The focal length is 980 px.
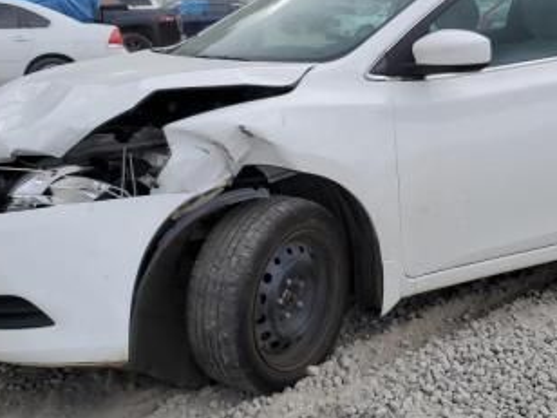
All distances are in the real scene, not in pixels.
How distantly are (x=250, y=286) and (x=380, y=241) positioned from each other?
1.91ft

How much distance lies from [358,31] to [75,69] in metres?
1.14

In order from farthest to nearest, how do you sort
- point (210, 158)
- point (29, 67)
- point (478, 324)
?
point (29, 67)
point (478, 324)
point (210, 158)

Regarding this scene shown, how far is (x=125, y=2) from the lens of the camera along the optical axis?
23642mm

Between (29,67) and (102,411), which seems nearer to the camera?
(102,411)

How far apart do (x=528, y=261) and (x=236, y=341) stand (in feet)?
4.59

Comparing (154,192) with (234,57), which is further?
(234,57)

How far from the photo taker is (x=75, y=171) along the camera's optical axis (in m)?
3.41

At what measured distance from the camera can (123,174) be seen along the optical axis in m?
3.41

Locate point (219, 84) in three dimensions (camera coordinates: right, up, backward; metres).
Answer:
(-0.20, 0.44, -3.46)

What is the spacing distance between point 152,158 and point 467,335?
4.66 ft

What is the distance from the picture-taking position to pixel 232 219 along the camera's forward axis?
3340 millimetres

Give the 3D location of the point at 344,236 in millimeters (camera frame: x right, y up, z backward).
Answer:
(244, -100, -3599)

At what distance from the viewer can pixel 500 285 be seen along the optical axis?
447 centimetres

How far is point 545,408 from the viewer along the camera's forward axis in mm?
3278

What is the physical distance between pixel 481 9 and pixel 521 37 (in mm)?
230

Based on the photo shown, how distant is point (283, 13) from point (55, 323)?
1.84 m

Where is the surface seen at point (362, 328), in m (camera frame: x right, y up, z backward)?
(0.35, -0.49, -4.01)

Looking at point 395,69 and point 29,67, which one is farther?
point 29,67

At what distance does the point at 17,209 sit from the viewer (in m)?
3.28

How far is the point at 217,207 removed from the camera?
3.32 m

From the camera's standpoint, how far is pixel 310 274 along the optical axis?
345 cm

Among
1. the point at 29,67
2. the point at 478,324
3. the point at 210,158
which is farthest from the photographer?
the point at 29,67
